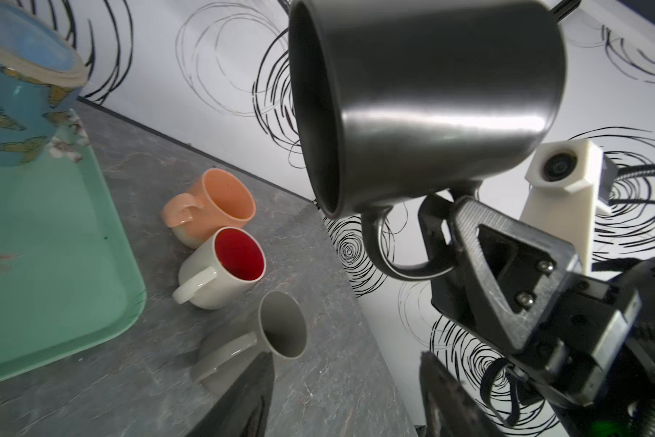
(1) If the gripper sweeps from the far right of the camera view to the far left, does it pass the mug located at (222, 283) before or after passing its current position?
Solution: After.
(2) To get the mug out of the picture by the shortest sideways route, do I slide it left or right?
Solution: Left.
